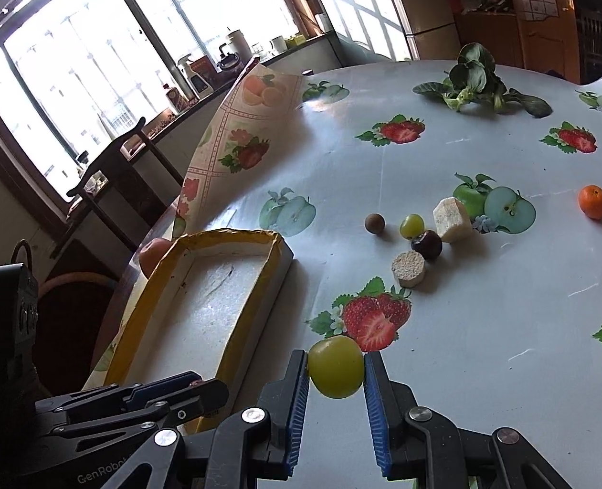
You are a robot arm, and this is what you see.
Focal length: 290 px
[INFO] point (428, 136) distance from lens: 34.1 cm
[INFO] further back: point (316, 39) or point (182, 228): point (316, 39)
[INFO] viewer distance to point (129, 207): 113.7 cm
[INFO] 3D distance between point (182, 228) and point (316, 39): 155.7 cm
